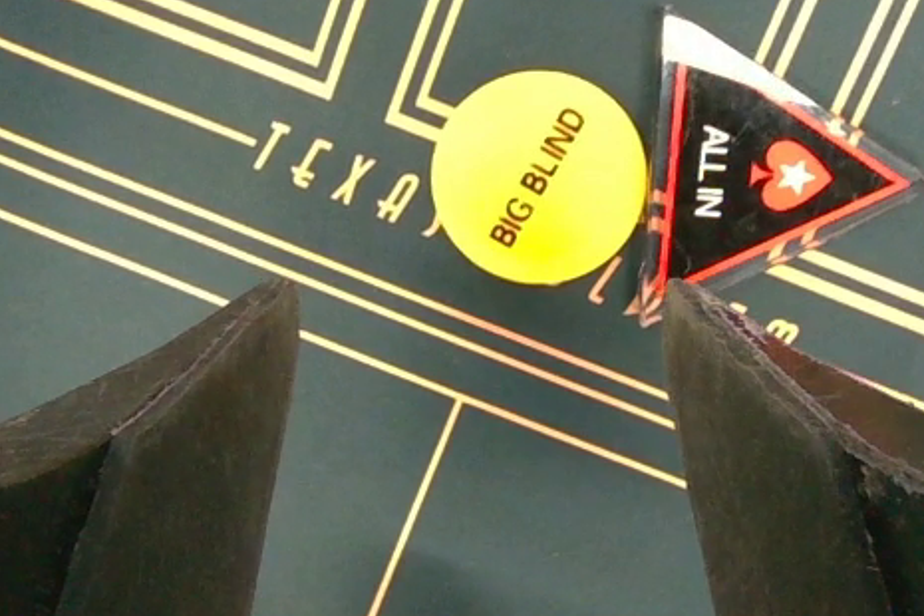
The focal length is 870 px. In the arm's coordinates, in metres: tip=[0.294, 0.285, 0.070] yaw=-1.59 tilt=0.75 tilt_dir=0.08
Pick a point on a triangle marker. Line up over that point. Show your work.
Triangle marker: pixel (752, 177)
Spot straight below the gripper: (497, 292)
Offset right in the image ≈ 0.055 m
Offset up in the image ≈ 0.028 m
Image right, in the arm's axes = (cos(yaw), sin(yaw)) = (cos(-1.59), sin(-1.59)) = (-0.019, -1.000)
Image up, in the arm's axes = (-sin(yaw), cos(yaw)) = (1.000, -0.019)
Move = offset right × image right + offset up × image up = 0.055 × (-0.019, -1.000) + 0.028 × (1.000, -0.019) = (0.027, -0.056) m
Target = tip + move = (0.294, 0.285) + (0.027, -0.056) = (0.321, 0.229) m
Distance to move = √(0.027² + (-0.056)²) = 0.062 m
Lined up before moving (within 0.02 m)? 0.062 ≥ 0.02, so no
